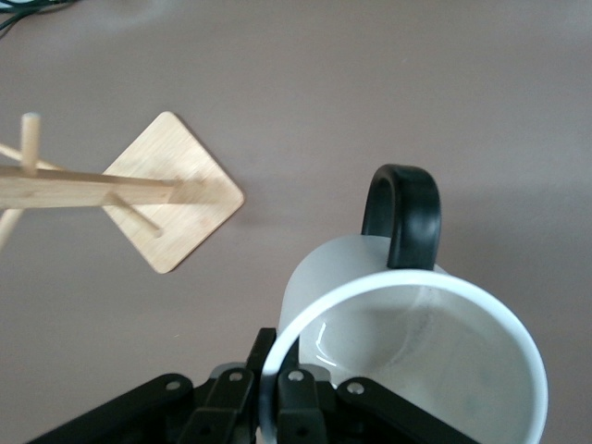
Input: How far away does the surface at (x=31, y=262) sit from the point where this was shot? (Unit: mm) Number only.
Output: 524
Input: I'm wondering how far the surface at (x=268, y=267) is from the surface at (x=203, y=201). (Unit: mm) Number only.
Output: 122
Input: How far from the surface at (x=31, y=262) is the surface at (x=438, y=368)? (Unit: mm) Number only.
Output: 582
